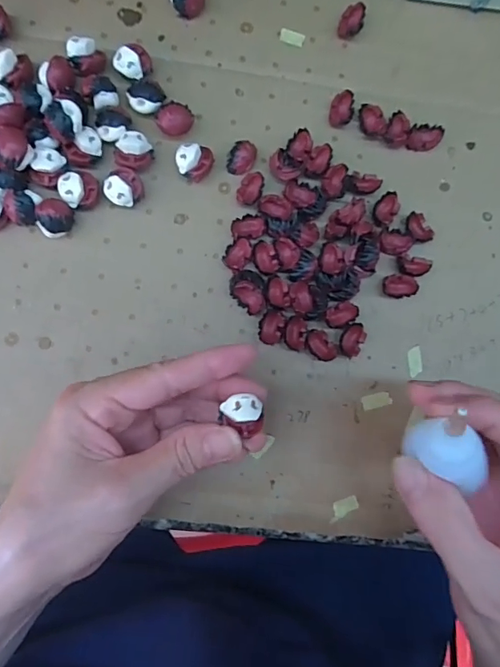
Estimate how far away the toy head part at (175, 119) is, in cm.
26.6
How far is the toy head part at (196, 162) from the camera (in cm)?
26.5
